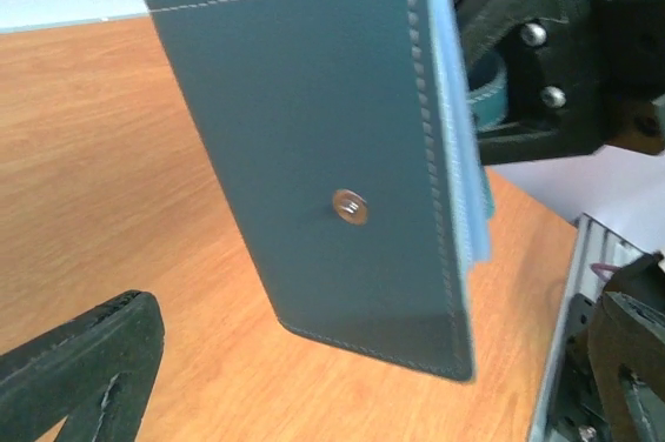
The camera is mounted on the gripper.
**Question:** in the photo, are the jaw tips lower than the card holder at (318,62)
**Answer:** yes

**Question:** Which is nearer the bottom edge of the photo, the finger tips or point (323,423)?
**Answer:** point (323,423)

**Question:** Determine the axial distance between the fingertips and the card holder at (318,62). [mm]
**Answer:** 26 millimetres

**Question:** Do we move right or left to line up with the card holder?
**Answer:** left

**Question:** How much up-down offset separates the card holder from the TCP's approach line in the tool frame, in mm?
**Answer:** 47 millimetres up

